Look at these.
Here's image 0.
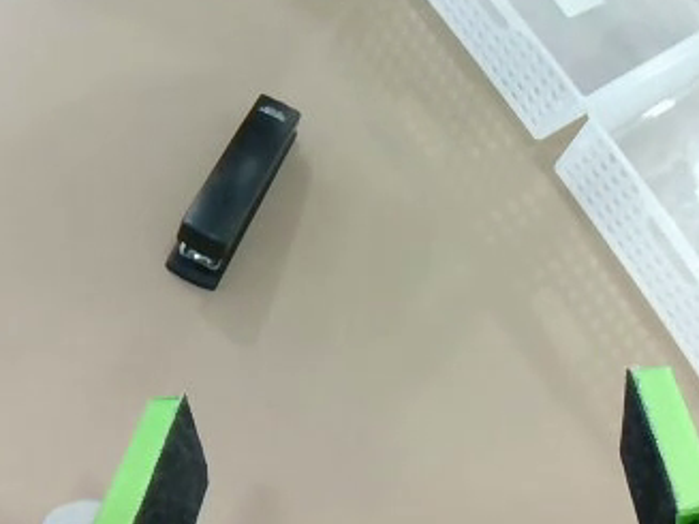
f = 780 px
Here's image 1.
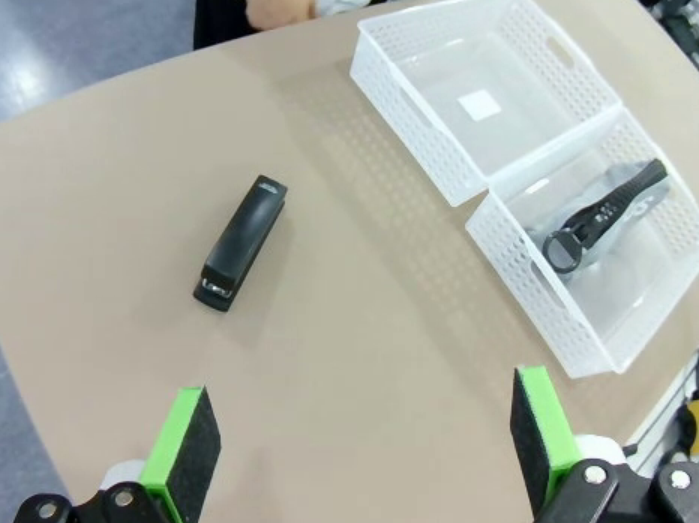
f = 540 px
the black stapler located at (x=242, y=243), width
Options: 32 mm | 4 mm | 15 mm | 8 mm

32 mm

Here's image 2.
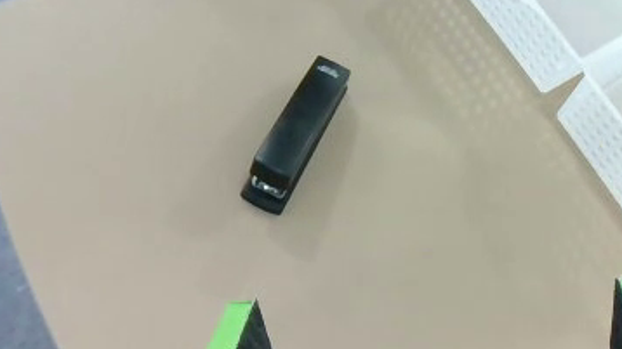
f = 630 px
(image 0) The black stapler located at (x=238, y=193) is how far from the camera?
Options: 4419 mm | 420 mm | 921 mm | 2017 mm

420 mm

